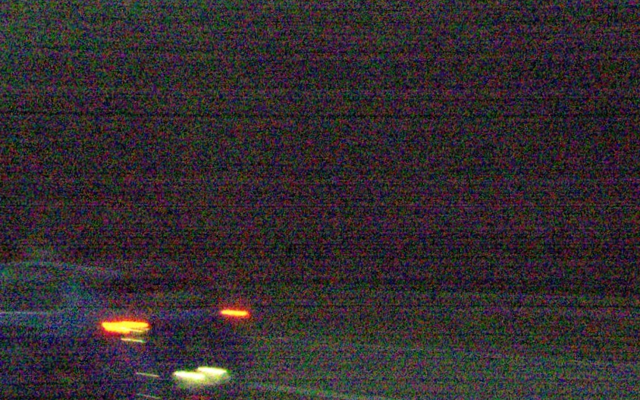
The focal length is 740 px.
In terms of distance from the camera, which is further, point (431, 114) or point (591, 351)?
point (431, 114)

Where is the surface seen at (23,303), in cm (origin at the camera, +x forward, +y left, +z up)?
(662, 252, -86)

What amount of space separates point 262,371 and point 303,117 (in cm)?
1826

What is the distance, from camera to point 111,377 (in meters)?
5.69

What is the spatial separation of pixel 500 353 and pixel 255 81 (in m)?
15.2

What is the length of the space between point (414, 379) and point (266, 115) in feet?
49.6

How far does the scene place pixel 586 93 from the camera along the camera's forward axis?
23812 millimetres

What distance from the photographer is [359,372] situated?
9204 mm

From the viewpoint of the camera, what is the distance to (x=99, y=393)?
19.0ft

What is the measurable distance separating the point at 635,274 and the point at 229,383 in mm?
22446

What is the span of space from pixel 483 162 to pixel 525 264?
5149 millimetres

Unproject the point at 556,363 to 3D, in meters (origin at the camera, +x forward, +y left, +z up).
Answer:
(9.72, -3.19, -2.11)

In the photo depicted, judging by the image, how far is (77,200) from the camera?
3208 centimetres

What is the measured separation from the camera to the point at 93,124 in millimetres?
33066

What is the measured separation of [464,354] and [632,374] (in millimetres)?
2547

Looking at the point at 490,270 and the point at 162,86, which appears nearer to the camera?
the point at 490,270

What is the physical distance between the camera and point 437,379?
8564 mm

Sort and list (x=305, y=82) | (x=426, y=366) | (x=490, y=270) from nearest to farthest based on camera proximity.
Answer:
(x=426, y=366)
(x=490, y=270)
(x=305, y=82)

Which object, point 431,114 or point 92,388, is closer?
point 92,388

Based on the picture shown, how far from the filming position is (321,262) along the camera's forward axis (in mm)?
23965

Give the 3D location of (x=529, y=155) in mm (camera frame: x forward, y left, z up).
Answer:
(19469, -5591, 1155)

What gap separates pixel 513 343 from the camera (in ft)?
36.1

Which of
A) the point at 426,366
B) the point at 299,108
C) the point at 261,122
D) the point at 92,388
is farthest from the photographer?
the point at 299,108
